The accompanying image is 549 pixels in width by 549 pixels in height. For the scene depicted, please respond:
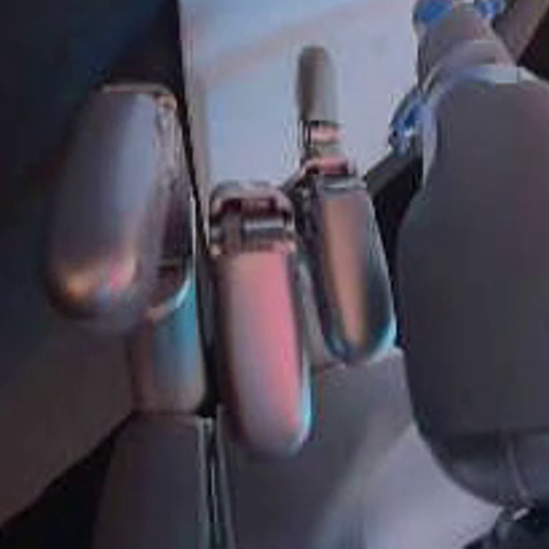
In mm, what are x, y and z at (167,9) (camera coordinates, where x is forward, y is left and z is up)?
(120, 45, 74)

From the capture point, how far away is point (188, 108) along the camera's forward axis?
0.16 metres

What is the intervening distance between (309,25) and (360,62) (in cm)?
6.6

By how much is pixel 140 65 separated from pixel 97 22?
2.5cm

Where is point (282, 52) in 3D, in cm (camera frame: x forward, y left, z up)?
(16.8, 0.0, 8.8)

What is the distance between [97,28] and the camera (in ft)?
0.36

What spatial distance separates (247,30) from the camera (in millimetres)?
146

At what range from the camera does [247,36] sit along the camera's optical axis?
0.15 meters

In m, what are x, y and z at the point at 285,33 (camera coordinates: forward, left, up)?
(0.160, -0.001, 0.092)

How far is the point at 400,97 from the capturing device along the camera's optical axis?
0.31m

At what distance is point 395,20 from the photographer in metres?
0.20

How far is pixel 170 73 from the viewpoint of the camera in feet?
0.47

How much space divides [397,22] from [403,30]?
1.5 centimetres

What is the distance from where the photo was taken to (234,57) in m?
0.15

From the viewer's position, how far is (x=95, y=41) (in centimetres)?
11.2
